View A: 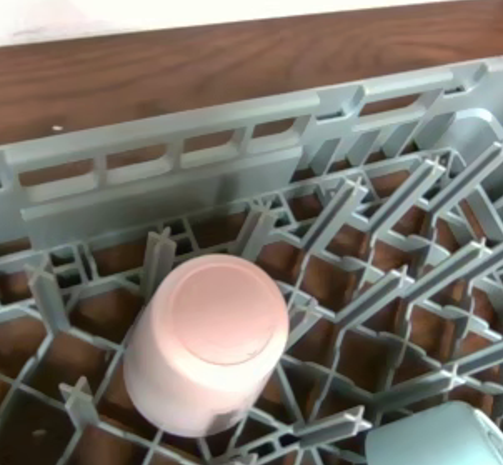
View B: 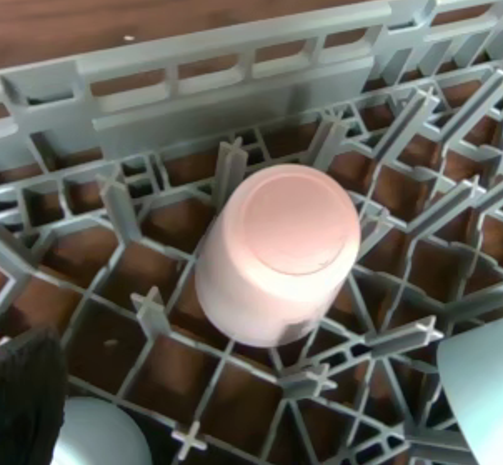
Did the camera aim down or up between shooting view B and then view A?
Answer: up
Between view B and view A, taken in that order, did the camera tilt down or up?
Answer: up
